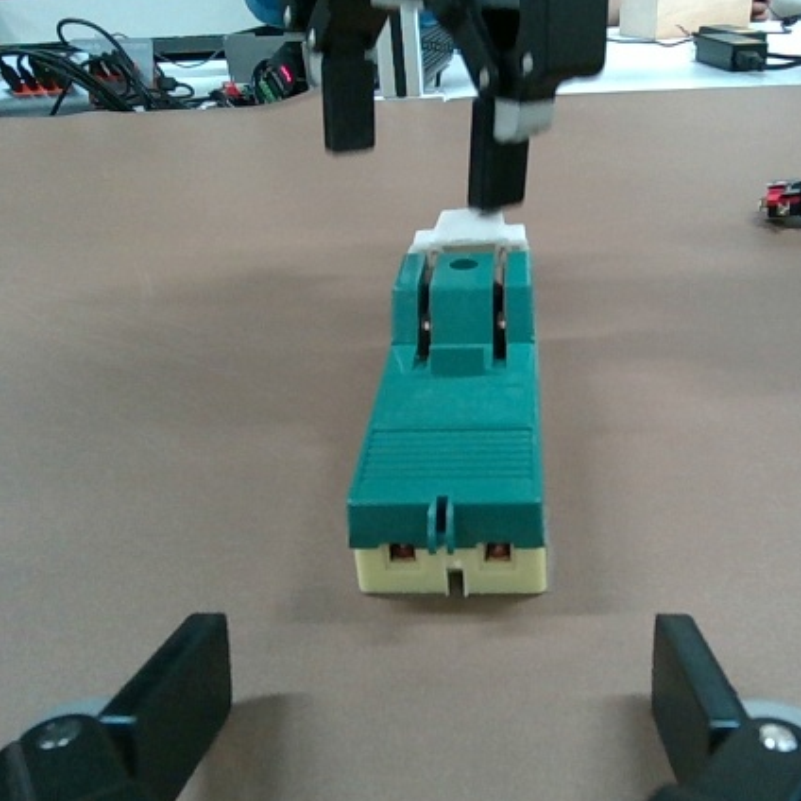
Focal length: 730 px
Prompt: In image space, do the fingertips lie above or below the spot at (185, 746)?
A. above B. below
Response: A

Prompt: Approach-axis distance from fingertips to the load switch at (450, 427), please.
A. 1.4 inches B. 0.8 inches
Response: B

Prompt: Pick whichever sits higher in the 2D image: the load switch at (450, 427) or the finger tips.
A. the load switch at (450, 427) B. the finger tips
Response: A

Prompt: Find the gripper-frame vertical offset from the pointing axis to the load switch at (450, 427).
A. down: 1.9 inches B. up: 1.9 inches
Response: B

